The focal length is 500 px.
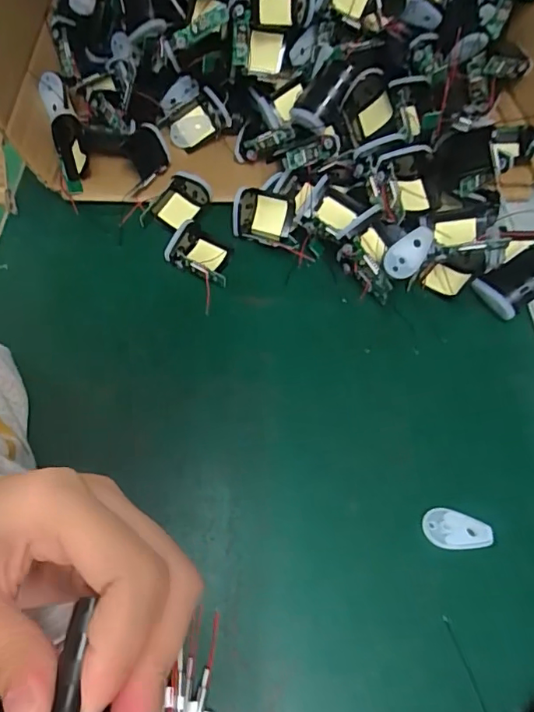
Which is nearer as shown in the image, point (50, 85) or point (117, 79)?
point (50, 85)

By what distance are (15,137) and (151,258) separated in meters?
0.138

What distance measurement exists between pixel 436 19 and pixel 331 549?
44.6 centimetres

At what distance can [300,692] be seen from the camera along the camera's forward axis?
0.775 ft

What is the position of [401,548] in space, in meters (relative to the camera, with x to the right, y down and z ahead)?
(0.069, 0.109, 0.288)

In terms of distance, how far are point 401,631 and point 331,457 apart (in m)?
0.099

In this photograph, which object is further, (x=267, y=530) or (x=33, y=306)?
(x=33, y=306)

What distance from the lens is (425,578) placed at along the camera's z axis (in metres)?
0.278

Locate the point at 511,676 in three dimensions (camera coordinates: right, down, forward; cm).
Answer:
(11.2, 15.6, 25.4)

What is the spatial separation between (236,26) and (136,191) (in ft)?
0.464

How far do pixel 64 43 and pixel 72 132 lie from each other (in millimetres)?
113

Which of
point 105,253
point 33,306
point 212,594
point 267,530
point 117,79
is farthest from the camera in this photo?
point 117,79

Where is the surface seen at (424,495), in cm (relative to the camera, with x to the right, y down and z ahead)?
(8.6, 8.5, 31.2)

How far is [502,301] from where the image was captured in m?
0.388

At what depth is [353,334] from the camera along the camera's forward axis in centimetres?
37.2

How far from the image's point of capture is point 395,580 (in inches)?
10.85

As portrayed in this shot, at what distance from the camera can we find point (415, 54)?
0.477 meters

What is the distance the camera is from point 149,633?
4.45 inches

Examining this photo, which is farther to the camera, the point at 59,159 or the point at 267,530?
the point at 59,159

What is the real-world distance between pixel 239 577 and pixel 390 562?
0.272ft

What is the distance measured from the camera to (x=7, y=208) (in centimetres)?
38.5

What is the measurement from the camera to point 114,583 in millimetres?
112

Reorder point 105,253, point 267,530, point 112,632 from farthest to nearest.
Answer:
point 105,253, point 267,530, point 112,632
